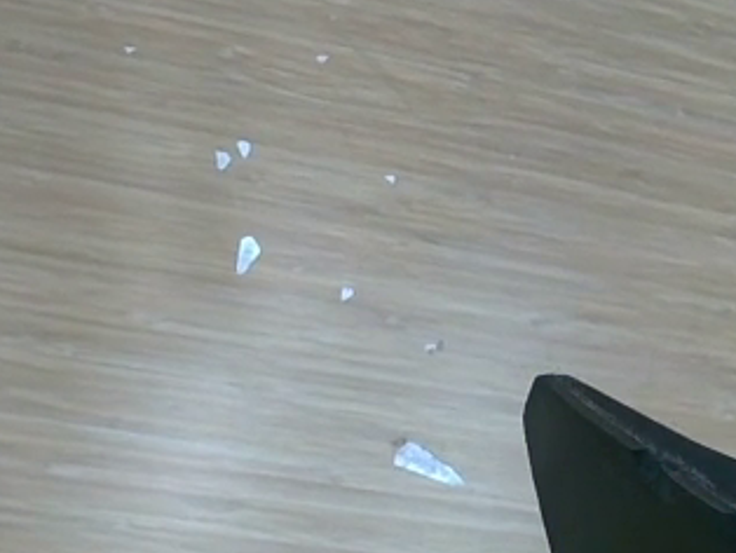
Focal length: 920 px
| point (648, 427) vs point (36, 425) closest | point (648, 427) |
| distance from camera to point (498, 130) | 42 cm |
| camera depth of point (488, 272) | 42 cm |
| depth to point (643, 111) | 43 cm |
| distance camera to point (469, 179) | 41 cm |
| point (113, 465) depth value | 38 cm |
